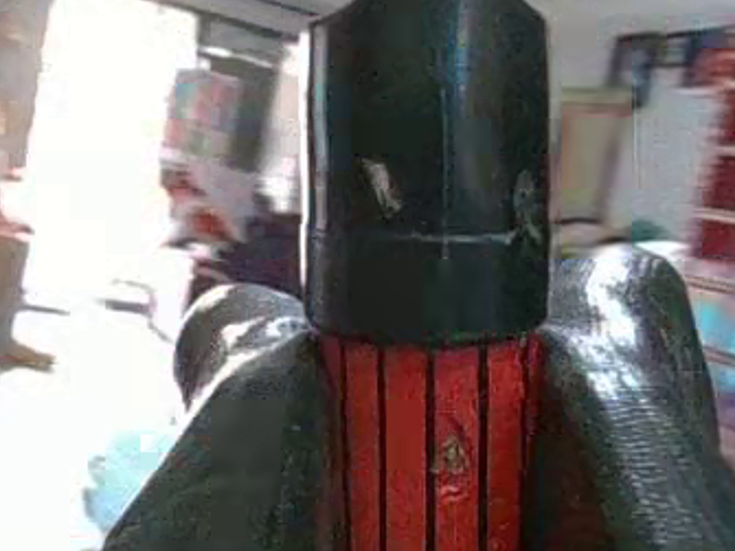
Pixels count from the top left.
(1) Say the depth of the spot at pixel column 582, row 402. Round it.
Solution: 8 centimetres
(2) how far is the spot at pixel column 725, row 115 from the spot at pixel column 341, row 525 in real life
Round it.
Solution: 69 centimetres
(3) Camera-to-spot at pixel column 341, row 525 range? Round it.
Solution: 8 centimetres
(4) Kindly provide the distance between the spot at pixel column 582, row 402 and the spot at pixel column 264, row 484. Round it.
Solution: 3 centimetres
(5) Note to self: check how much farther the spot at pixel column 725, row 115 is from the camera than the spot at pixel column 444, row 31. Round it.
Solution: 63 centimetres
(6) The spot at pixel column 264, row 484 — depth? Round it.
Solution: 7 centimetres
